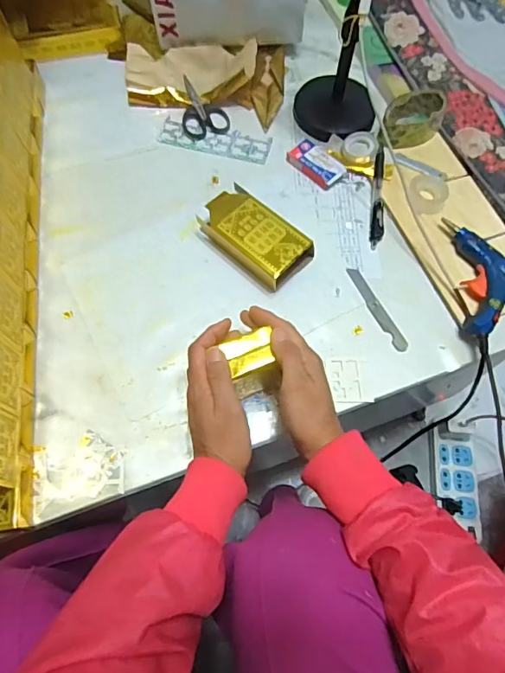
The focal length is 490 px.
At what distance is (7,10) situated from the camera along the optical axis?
68.8cm

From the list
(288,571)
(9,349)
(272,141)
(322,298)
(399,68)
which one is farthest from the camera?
(399,68)

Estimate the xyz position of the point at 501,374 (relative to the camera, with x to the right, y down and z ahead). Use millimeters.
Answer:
(452, 68, 893)

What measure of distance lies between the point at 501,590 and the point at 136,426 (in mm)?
345

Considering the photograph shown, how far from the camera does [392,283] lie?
0.566 meters

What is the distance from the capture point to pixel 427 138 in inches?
25.12

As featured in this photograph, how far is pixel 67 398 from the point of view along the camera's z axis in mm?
514

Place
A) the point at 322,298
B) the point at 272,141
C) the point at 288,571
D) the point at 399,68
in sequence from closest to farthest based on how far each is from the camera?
the point at 288,571
the point at 322,298
the point at 272,141
the point at 399,68

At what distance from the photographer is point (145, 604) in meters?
0.320

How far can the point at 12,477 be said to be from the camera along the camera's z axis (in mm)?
442

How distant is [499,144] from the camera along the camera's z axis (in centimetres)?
105.2

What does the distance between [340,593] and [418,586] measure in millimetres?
54

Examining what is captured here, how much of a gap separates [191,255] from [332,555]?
36.1cm

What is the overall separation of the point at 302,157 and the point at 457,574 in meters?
0.486

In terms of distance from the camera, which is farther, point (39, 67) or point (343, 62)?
point (39, 67)

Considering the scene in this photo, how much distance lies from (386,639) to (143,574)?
18.4 cm

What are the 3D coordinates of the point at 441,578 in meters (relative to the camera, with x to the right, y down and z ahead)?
(0.125, 0.160, 0.326)

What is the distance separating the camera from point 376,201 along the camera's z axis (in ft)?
1.975

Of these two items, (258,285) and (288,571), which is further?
(258,285)

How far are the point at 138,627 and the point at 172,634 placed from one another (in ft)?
0.111

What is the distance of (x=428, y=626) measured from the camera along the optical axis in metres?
0.324

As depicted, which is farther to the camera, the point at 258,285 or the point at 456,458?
the point at 456,458

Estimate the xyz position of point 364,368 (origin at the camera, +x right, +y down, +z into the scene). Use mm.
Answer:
(120, 34, 528)
